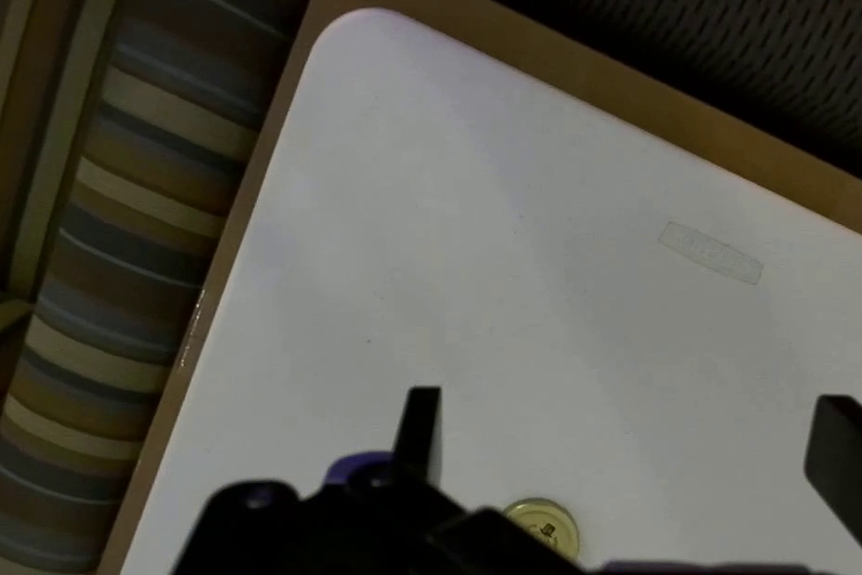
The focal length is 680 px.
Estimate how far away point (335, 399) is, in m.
0.489
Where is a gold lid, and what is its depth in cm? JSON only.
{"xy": [535, 512], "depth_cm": 50.3}
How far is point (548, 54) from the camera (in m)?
0.476
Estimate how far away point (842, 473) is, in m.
0.147
